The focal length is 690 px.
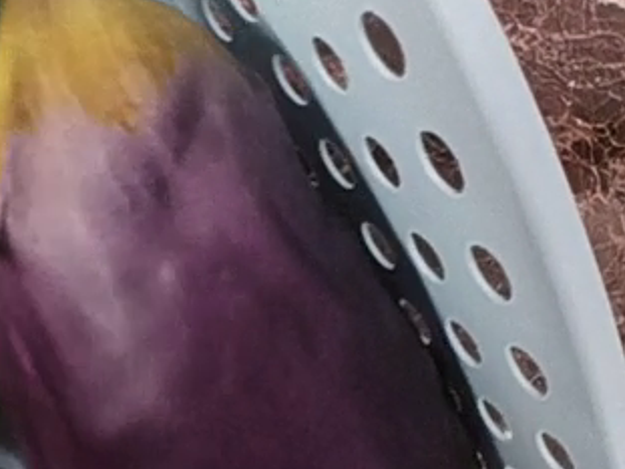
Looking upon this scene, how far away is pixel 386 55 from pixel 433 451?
0.185ft

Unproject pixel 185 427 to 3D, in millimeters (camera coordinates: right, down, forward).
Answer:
(-16, 24, 83)

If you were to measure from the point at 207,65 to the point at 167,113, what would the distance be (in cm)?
1.1

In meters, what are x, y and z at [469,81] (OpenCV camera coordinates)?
(0.016, -0.015, 0.068)

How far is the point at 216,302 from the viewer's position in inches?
3.33

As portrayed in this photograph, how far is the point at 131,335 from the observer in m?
0.082

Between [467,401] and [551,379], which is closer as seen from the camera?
[551,379]

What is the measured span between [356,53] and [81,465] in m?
0.064

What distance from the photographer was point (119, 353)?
0.269ft

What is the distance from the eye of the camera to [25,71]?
0.083m

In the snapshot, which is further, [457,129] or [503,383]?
[503,383]

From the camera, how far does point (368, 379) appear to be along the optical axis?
0.304ft

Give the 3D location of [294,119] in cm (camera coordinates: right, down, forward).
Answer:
(-0.3, -1.9, 11.5)

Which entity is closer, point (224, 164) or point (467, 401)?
point (224, 164)

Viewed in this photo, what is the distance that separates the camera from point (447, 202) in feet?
0.280

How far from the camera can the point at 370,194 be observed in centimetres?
10.5

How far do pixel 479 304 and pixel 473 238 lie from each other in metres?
0.012

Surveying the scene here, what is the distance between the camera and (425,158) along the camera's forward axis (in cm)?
8.4

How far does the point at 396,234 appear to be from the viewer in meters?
0.105

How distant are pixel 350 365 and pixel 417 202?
0.024 meters
